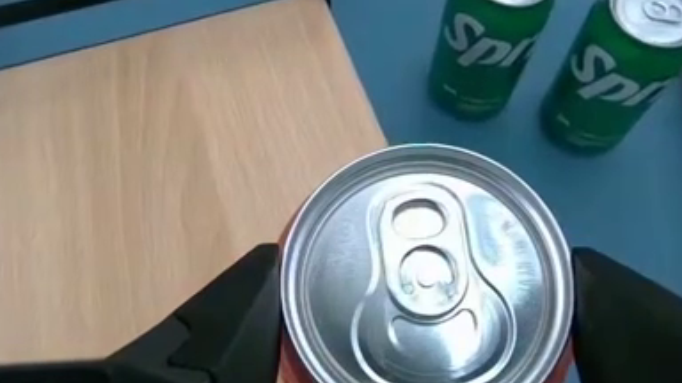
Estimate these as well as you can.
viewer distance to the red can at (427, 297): 98 millimeters
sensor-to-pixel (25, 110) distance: 261 millimeters
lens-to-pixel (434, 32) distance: 456 millimeters
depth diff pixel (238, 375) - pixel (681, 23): -234 millimeters
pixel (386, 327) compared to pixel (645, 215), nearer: pixel (386, 327)
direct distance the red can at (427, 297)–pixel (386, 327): 9 millimeters
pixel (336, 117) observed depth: 259 millimeters
